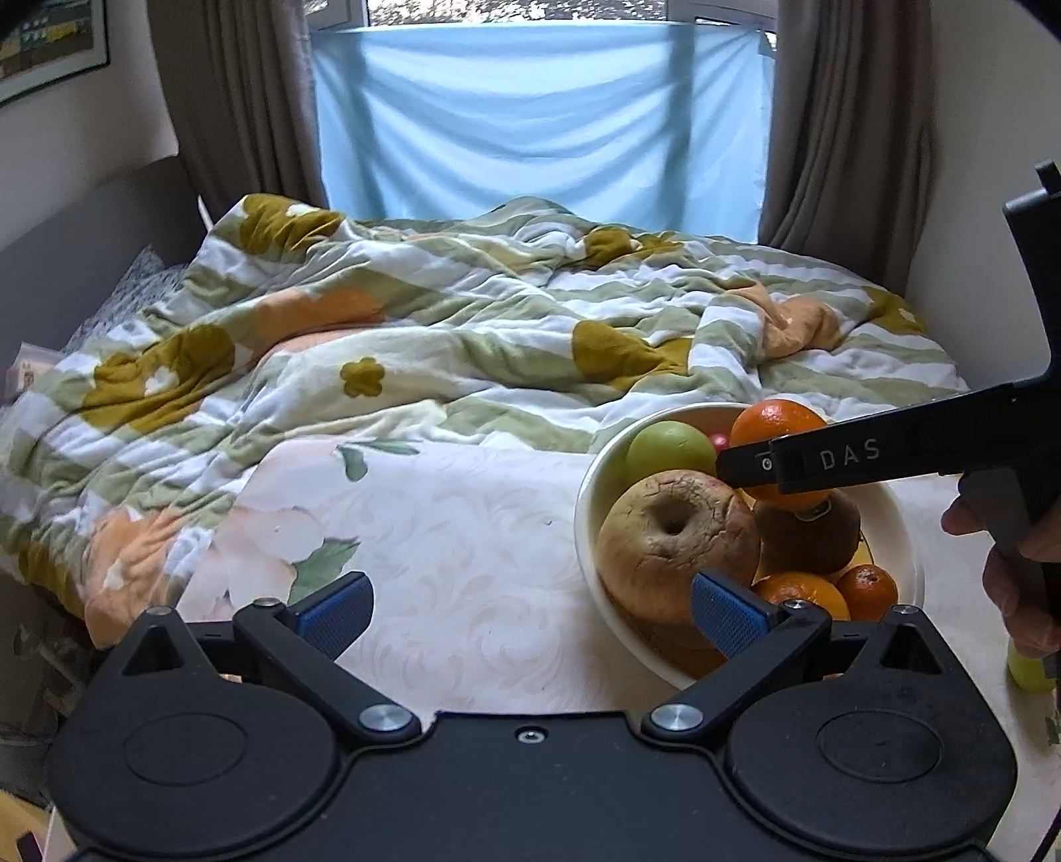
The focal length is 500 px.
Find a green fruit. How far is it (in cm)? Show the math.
Pixel: (661, 447)
Endpoints: (626, 454), (712, 445)
Size in the image = √((712 - 626)² + (454 - 445)²) = 86 px
True size ≈ 4.6 cm
Depth = focal length · true size / size in the image = 500 · 4.6 / 86 = 26.7 cm
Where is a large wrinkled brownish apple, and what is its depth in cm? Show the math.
Pixel: (676, 525)
Endpoints: (609, 592), (742, 499)
Size in the image = √((742 - 609)² + (592 - 499)²) = 162 px
True size ≈ 6.8 cm
Depth = focal length · true size / size in the image = 500 · 6.8 / 162 = 21.0 cm
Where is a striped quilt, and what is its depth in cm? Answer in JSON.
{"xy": [528, 324], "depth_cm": 70.6}
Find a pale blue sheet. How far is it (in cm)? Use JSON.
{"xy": [642, 124], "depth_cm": 110.0}
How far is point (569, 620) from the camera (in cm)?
23.6
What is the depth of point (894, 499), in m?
0.23
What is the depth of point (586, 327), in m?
0.67
